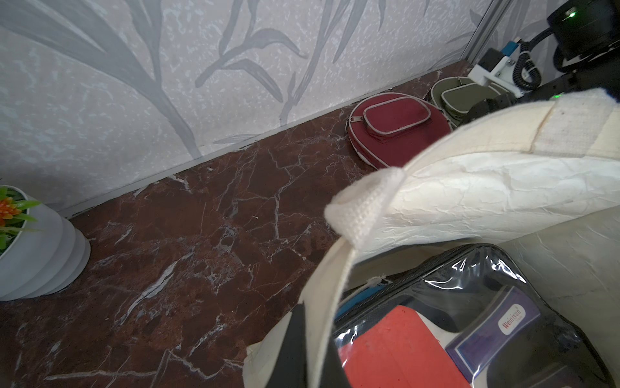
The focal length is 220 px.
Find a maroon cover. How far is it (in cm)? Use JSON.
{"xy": [397, 124], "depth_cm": 43.5}
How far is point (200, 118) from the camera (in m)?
0.414
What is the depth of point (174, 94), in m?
0.363
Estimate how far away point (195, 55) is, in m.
0.336
